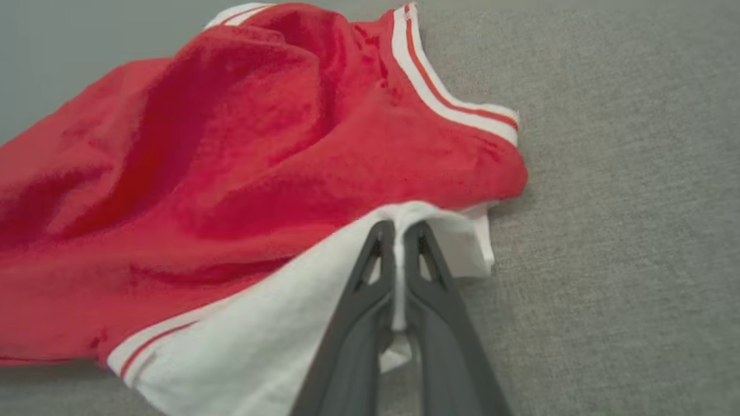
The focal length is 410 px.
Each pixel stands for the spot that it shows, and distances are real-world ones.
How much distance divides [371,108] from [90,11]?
0.735 metres

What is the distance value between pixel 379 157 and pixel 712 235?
0.391 feet

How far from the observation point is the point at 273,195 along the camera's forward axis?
6.58 inches

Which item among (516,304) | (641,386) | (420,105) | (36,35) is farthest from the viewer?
(36,35)

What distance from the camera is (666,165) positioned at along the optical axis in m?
0.147

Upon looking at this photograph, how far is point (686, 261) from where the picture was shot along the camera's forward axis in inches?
5.01

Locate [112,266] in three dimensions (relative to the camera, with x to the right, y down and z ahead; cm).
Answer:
(-11.2, 2.6, 18.0)

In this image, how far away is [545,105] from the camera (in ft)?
0.606

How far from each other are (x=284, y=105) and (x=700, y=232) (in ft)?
0.580

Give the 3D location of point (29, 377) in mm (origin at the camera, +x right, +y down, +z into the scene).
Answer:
(-177, 88, 212)

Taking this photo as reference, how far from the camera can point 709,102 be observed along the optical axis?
155mm

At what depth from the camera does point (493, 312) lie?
0.466 ft

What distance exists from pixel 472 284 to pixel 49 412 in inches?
8.21

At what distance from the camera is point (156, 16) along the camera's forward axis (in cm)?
68.0

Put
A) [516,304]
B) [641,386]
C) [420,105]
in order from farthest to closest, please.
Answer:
[420,105], [516,304], [641,386]

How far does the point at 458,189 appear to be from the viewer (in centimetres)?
15.2

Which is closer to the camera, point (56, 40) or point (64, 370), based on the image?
point (64, 370)

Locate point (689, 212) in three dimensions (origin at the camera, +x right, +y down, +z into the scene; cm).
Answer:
(11.1, 0.2, 13.5)

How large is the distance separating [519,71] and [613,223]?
9.9 cm

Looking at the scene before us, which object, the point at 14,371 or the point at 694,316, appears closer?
the point at 694,316

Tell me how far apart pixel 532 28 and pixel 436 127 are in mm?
106

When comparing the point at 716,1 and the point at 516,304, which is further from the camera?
the point at 716,1

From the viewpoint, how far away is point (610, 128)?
164mm
